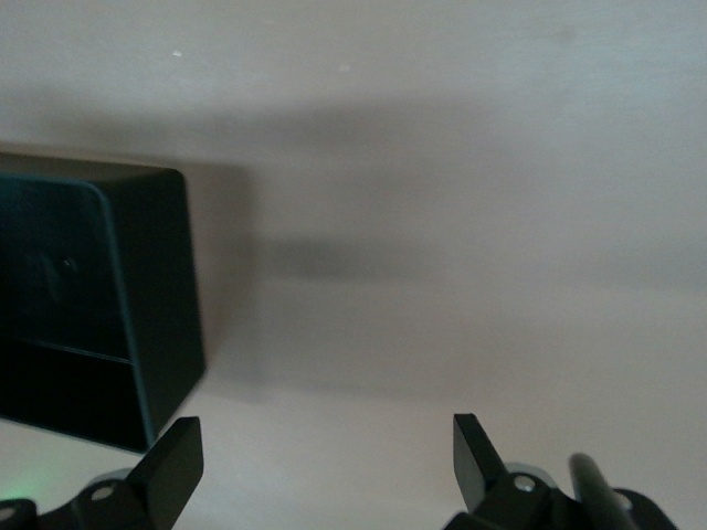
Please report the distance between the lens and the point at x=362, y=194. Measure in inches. 13.4 inches
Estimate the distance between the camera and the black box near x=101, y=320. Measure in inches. 16.9 inches
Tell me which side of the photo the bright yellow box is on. The box isn't bright yellow but black, and it's on the left side of the photo.
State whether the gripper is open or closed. The gripper is open, with a wide gap between its two fingers.
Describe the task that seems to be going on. The gripper seems to be near a box-shaped object, perhaps to pick it up or move it, though the exact task isn't clear.
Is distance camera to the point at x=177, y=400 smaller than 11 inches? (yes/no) no
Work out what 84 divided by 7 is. 84 divided by 7 is 12.
